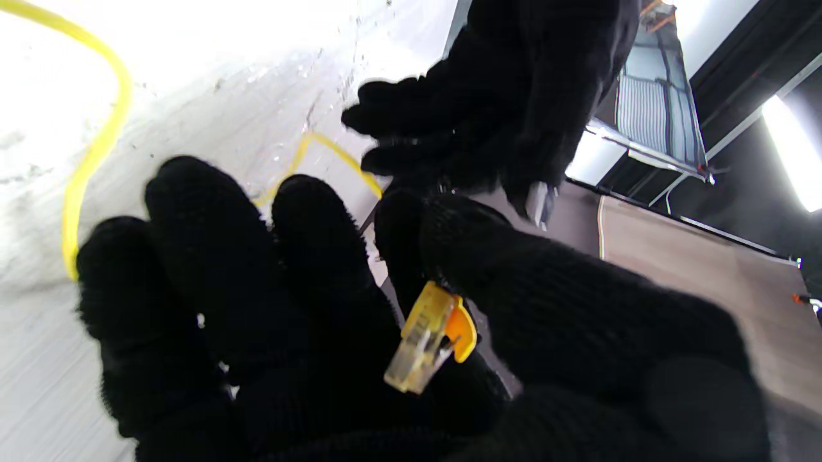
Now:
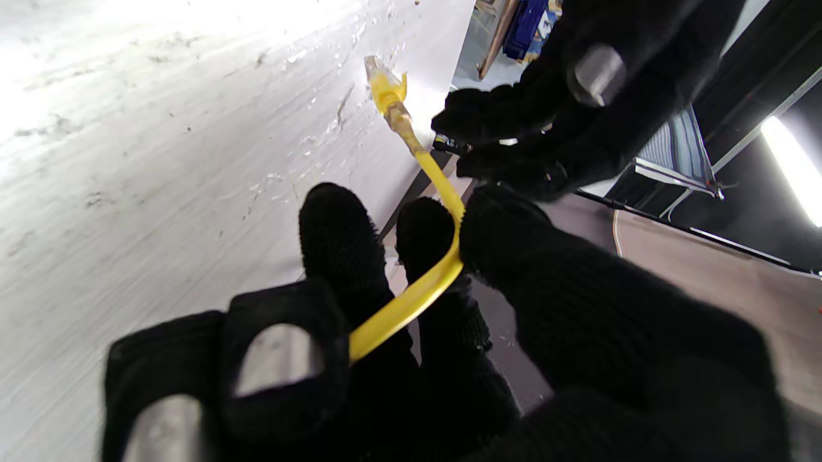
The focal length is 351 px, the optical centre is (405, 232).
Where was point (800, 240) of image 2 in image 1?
[793, 225]
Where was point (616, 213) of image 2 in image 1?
[602, 199]
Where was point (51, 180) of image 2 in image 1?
[29, 215]
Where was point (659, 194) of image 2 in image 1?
[654, 179]
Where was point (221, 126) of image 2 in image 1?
[184, 148]
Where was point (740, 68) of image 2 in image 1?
[746, 46]
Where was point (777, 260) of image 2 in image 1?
[756, 247]
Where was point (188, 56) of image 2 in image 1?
[146, 95]
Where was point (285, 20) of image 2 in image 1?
[242, 47]
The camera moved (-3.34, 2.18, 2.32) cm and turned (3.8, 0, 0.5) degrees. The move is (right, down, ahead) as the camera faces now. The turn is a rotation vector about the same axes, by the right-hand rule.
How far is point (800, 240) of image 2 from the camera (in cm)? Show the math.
In image 1: (793, 225)
Lens distortion: too large to triangulate
Estimated depth: about 279.3 cm
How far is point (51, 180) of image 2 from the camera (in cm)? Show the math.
In image 1: (29, 215)
Lens distortion: too large to triangulate
Estimated depth: about 12.0 cm
